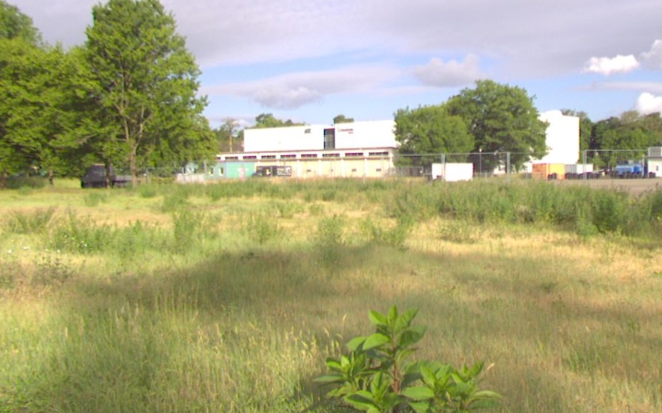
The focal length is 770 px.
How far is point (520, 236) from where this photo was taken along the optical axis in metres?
15.7

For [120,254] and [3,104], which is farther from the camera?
[3,104]

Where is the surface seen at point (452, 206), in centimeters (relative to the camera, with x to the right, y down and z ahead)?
(306, 0, 1921)

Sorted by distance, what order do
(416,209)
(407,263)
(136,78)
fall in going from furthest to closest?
(136,78) > (416,209) > (407,263)

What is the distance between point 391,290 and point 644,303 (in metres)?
2.97

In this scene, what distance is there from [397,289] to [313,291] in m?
1.06

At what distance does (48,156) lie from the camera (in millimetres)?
52432

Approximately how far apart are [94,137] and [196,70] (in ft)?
23.1

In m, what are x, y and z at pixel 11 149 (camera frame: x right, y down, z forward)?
(-24.69, -4.36, 61.56)

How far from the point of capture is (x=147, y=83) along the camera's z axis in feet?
145

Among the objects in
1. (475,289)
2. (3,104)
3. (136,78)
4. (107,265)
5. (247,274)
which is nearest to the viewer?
(475,289)

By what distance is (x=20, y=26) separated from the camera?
72893 millimetres

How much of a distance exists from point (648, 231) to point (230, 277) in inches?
338

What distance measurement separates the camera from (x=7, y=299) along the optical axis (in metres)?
8.60

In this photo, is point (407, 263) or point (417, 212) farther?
point (417, 212)

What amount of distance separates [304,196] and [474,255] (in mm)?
18290

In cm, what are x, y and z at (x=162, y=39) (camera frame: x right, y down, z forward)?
(-964, -933, 4449)

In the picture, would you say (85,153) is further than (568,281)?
Yes

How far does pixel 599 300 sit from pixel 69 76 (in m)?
44.7

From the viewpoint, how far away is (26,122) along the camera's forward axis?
169ft

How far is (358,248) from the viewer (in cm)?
1409

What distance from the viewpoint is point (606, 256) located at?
1153cm

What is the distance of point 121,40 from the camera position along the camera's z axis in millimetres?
44029
